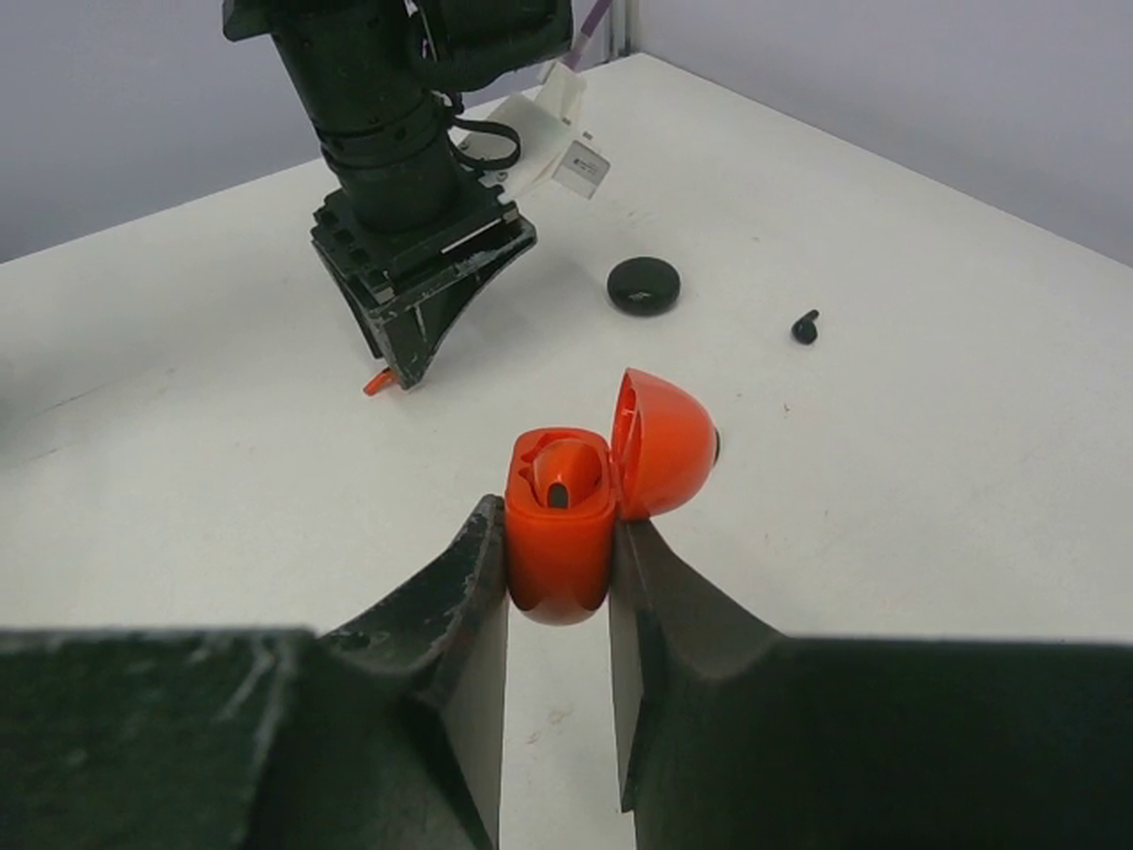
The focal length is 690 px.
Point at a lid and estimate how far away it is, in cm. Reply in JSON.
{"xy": [662, 443], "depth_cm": 11.9}
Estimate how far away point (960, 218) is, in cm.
52.6
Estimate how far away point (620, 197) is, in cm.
56.7
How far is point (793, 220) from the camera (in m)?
0.534
